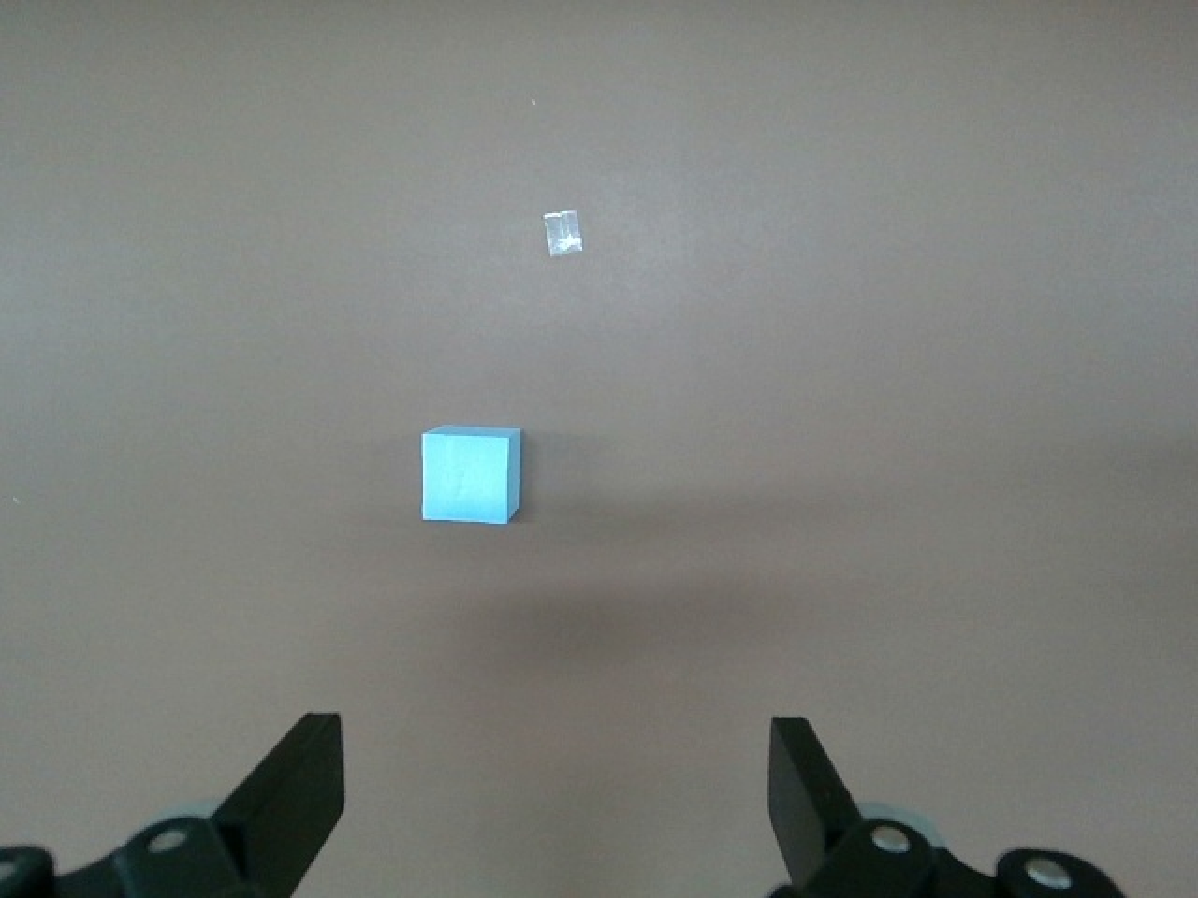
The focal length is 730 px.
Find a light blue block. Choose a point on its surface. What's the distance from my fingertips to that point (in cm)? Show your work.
Where the fingertips would meet: pixel (559, 731), depth ≈ 16.4 cm
Light blue block: pixel (472, 463), depth ≈ 49.6 cm
Forward = object depth - fingertip depth = 49.6 - 16.4 = 33.2 cm
Right of the fingertips ≈ -8.0 cm
Down from the fingertips ≈ -5.8 cm
Total distance = sqrt(forward^2 + right^2 + down^2) = sqrt(33.2^2 + (-8.0)^2 + (-5.8)^2) = 34.6 cm
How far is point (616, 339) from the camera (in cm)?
54.1
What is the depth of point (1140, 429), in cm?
54.3
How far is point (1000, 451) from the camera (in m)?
0.55
